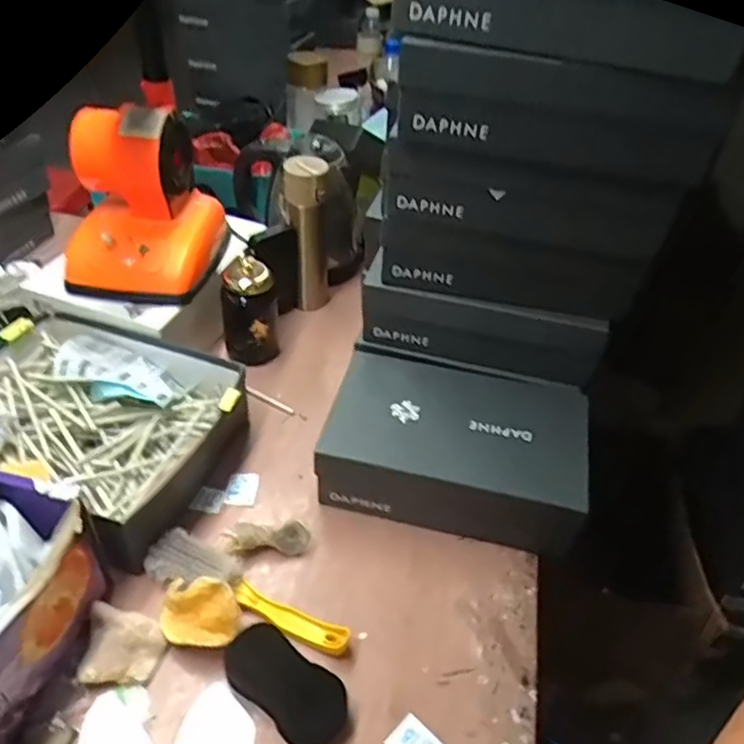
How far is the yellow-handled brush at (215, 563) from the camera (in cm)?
66.7
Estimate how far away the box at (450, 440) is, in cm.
77.8
